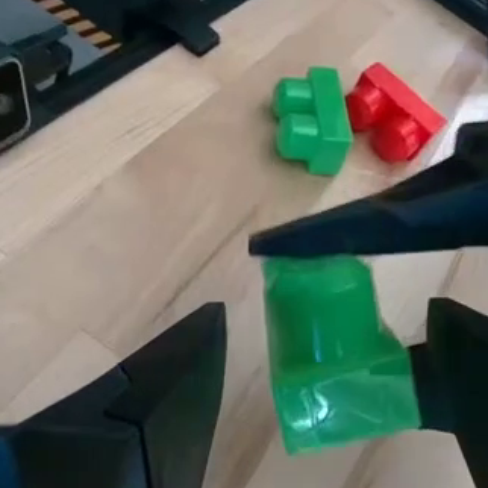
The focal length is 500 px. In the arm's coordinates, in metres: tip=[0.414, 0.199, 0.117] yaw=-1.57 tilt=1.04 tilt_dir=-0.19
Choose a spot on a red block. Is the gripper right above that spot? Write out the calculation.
Red block: pixel (388, 111)
Spot straight below the gripper: (306, 343)
Gap right in the image ≈ 0.096 m
Gap up in the image ≈ 0.217 m
Image right, in the arm's axes = (cos(yaw), sin(yaw)) = (cos(-1.57), sin(-1.57)) = (0.001, -1.000)
Image up, in the arm's axes = (-sin(yaw), cos(yaw)) = (1.000, 0.001)
Move = gap right · image right + gap up · image up = 0.096 · (0.001, -1.000) + 0.217 · (1.000, 0.001) = (0.217, -0.096) m
Target = tip + move = (0.414, 0.199) + (0.217, -0.096) = (0.631, 0.103) m
Distance to move = √(0.217² + (-0.096)²) = 0.237 m
Lined up (within 0.02 m)? 0.237 ≥ 0.02, so no
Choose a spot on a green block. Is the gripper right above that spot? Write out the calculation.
Green block: pixel (314, 135)
Spot straight below the gripper: (306, 343)
Gap right in the image ≈ 0.040 m
Gap up in the image ≈ 0.170 m
Image right, in the arm's axes = (cos(yaw), sin(yaw)) = (cos(-1.57), sin(-1.57)) = (0.001, -1.000)
Image up, in the arm's axes = (-sin(yaw), cos(yaw)) = (1.000, 0.001)
Move = gap right · image right + gap up · image up = 0.040 · (0.001, -1.000) + 0.170 · (1.000, 0.001) = (0.170, -0.040) m
Target = tip + move = (0.414, 0.199) + (0.170, -0.040) = (0.584, 0.159) m
Distance to move = √(0.170² + (-0.040)²) = 0.175 m
Lined up (within 0.02 m)? 0.175 ≥ 0.02, so no
